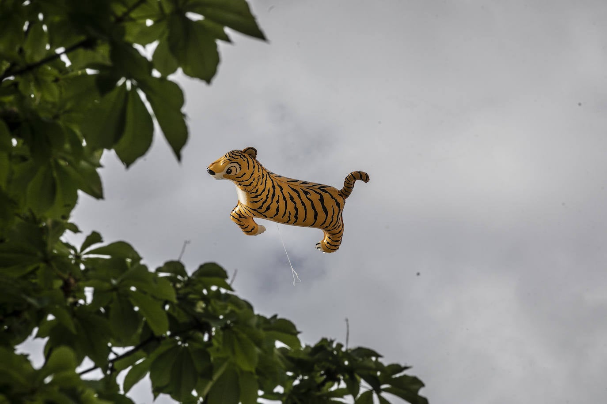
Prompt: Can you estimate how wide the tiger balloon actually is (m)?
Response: 0.27 metres.

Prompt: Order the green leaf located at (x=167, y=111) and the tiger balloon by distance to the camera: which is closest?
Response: The green leaf.

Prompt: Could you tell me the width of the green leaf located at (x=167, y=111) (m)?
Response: 0.06 metres.

